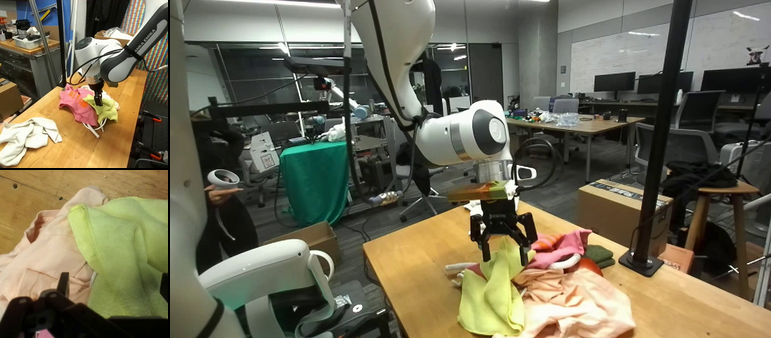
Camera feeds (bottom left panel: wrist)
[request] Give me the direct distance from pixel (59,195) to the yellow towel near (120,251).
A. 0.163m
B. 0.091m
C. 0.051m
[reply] A. 0.163m
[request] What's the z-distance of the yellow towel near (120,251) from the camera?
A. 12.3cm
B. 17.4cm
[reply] B. 17.4cm
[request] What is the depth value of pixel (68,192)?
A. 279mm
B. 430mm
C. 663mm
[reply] A. 279mm
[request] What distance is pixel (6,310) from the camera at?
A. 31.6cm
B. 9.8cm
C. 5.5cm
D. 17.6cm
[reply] B. 9.8cm
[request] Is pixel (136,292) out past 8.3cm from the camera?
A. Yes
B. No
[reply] A. Yes
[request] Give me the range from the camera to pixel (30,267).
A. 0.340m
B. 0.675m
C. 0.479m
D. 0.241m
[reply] D. 0.241m
